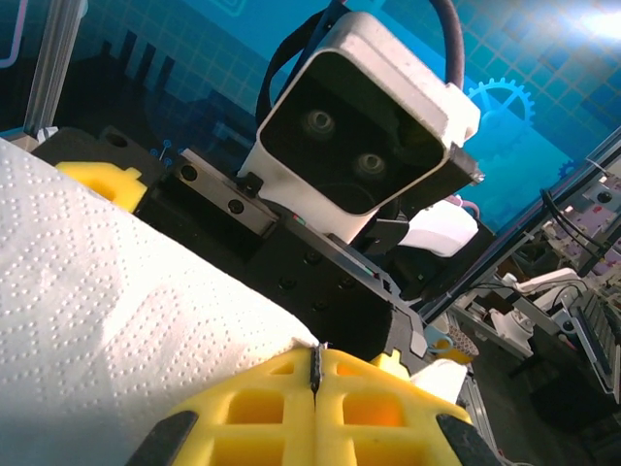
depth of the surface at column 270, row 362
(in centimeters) 8.1 cm
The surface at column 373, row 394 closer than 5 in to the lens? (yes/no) yes
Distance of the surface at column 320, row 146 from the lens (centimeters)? 11.0 cm
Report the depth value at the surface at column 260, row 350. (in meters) 0.084 m
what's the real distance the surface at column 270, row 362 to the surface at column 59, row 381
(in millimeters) 41 mm
